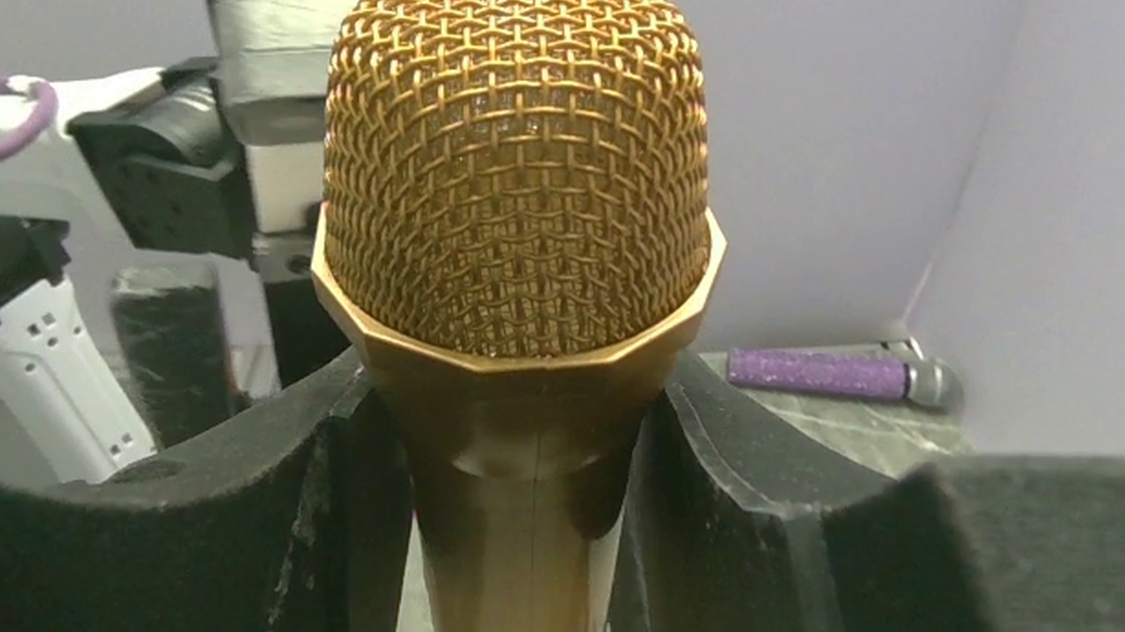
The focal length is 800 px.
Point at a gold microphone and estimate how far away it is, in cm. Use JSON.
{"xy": [521, 240], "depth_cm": 8.3}
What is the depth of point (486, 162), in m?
0.08
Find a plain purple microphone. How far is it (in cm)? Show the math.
Location: (867, 378)
Edge pixels: (727, 361), (956, 387)
Apparent size = √((956 - 727)² + (387 - 361)²) = 230 px
True size ≈ 24.0 cm
Distance from the camera = focal length · true size / apparent size = 800 · 24.0 / 230 = 83.5 cm
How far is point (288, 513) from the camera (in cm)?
7.0
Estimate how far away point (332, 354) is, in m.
0.22
